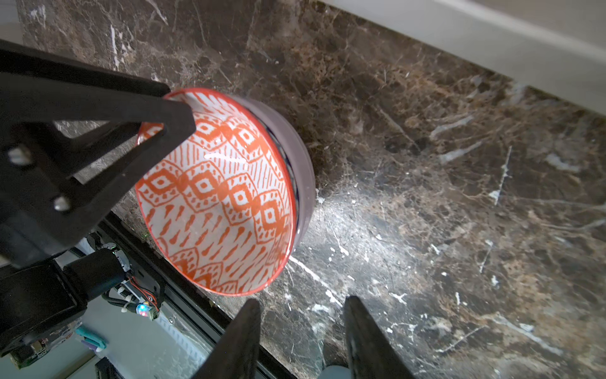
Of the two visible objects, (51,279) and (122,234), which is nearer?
(51,279)

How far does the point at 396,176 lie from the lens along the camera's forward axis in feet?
0.509

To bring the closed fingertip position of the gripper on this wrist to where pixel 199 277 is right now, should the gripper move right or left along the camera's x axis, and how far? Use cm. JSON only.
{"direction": "left", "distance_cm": 7.2}

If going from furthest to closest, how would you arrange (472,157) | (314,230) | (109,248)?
(109,248), (314,230), (472,157)

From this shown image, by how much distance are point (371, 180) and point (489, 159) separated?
0.232 ft

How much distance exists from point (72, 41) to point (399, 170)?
41.5 centimetres

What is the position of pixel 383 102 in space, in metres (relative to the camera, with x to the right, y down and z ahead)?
(0.055, -0.055, 0.146)

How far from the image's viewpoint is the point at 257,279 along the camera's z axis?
13.2 cm

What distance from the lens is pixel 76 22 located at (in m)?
0.257

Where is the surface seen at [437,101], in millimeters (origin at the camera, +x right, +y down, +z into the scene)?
(84, -51, 133)

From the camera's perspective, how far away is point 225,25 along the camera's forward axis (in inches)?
7.01

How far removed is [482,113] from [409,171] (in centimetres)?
5.0

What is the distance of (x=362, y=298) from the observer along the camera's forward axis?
19.6cm

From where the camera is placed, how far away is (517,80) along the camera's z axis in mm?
115

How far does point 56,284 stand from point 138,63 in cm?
29.0

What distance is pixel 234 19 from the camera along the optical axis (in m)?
0.174

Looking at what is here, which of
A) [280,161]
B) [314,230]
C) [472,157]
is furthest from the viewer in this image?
[314,230]

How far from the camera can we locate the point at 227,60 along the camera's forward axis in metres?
0.186

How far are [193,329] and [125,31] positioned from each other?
0.391 meters

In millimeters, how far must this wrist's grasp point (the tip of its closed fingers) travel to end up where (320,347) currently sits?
184

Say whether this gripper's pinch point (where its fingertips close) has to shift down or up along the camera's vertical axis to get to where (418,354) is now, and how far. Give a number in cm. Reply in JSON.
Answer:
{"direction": "down", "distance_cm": 8.7}

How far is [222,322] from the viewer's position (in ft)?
1.014

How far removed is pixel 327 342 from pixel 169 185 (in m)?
0.215

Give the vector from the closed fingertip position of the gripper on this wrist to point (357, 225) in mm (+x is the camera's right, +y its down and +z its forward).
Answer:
(47, -21, 84)

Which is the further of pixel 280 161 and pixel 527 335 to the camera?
pixel 527 335

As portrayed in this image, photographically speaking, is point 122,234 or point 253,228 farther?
point 122,234

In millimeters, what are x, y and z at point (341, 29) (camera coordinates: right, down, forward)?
(25, -101, 144)
